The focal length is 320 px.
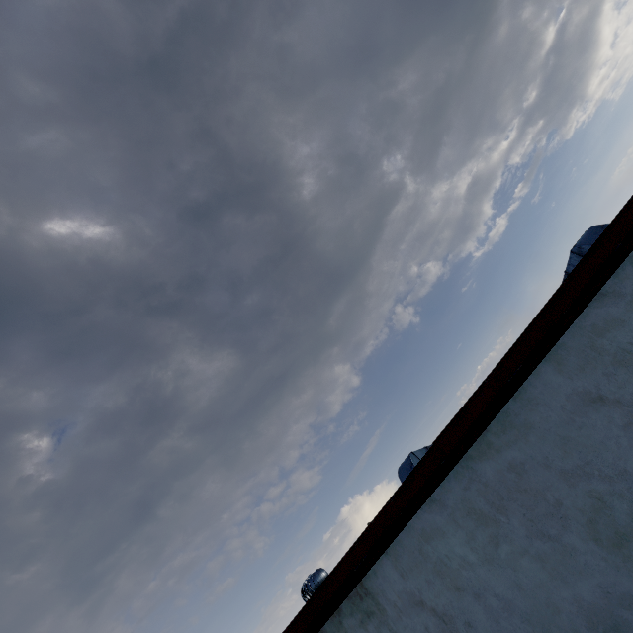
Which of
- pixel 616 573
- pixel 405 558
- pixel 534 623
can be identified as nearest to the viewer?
pixel 616 573

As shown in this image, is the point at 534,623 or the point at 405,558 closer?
the point at 534,623

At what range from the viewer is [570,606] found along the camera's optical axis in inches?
98.2

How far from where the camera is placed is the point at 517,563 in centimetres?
272

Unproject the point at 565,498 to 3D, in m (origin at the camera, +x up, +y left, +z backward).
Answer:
(-1.53, -2.08, -2.65)

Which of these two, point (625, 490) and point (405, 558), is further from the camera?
point (405, 558)

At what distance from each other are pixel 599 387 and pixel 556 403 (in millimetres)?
347

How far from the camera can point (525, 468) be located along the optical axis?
2.84 meters

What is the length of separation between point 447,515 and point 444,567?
45 cm

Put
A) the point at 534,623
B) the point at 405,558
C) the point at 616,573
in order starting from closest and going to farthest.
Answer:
the point at 616,573
the point at 534,623
the point at 405,558

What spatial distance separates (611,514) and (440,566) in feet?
4.91

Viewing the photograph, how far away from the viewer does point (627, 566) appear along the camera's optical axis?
2.38m

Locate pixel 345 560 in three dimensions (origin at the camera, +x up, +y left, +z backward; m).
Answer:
(-2.62, -0.31, -3.41)

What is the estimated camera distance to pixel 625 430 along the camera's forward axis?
2555 mm

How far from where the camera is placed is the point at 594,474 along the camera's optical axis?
8.50 ft

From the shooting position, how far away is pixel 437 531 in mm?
3088

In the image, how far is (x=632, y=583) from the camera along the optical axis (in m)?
2.35

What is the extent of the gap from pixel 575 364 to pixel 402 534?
92.3 inches

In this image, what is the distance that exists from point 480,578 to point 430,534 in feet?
1.59

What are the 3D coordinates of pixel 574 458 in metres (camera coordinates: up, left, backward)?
(-1.20, -2.18, -2.68)

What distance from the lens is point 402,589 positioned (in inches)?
123

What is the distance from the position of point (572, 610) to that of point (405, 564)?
1325 millimetres

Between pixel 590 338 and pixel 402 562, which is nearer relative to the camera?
pixel 590 338
